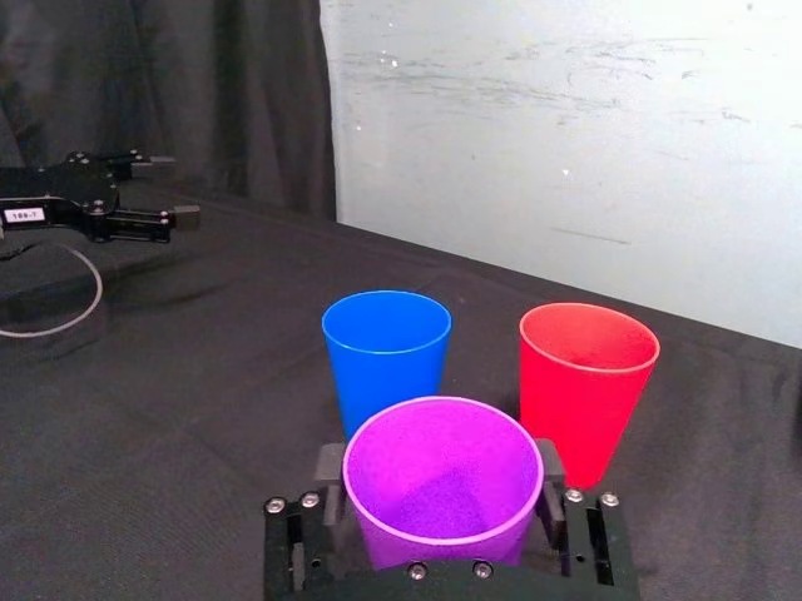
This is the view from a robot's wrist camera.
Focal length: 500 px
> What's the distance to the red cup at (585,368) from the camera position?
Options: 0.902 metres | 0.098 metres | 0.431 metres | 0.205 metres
0.205 metres
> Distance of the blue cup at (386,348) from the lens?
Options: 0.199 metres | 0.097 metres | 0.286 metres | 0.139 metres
0.286 metres
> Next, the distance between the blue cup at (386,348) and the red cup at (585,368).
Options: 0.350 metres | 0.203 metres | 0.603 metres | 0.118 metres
0.118 metres
